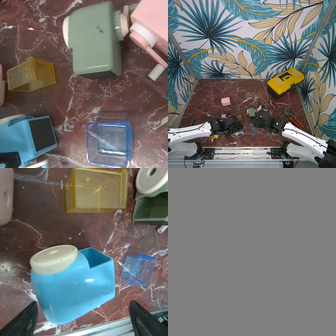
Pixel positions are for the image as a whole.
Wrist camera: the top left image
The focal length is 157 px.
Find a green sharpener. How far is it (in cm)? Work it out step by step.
Pixel: (94, 39)
Edge pixels: (68, 48), (123, 36)
Apparent size = sqrt((123 - 68)^2 + (48 - 36)^2) = 56 px
Physical size: about 7.0 cm
Depth = focal length * physical size / apparent size = 157 * 7.0 / 56 = 19.6 cm
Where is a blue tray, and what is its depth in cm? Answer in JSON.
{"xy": [108, 143], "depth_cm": 22.9}
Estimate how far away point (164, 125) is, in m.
0.206
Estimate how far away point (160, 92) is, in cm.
21.0
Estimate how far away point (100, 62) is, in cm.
17.8
